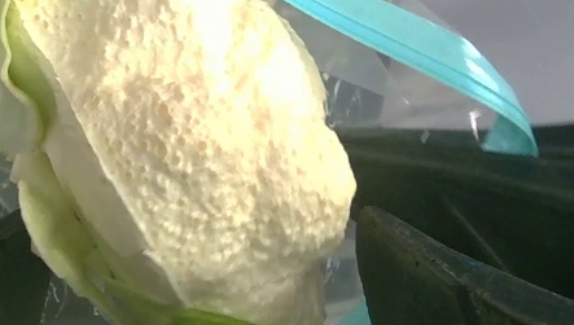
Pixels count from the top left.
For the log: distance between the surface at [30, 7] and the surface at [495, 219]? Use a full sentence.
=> The real-world distance between the surface at [30, 7] and the surface at [495, 219] is approximately 121 mm.
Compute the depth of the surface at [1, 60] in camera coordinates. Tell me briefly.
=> The surface at [1, 60] is at a depth of 103 mm.
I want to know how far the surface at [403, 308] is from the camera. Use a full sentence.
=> The distance from the camera to the surface at [403, 308] is 120 mm.
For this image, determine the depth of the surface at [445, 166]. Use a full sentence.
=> Relative to the camera, the surface at [445, 166] sits at a depth of 147 mm.
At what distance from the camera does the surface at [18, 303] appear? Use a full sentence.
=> Along the camera's viewing axis, the surface at [18, 303] is 117 mm out.
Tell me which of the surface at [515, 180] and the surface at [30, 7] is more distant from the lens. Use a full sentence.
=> In this photo, of the surface at [515, 180] and the surface at [30, 7], the more distant one is the surface at [515, 180].
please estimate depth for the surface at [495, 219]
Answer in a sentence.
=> The distance from the camera to the surface at [495, 219] comes out to 149 mm.
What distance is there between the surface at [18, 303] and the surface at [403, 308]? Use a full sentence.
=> The estimated distance from the surface at [403, 308] to the surface at [18, 303] is 82 mm.
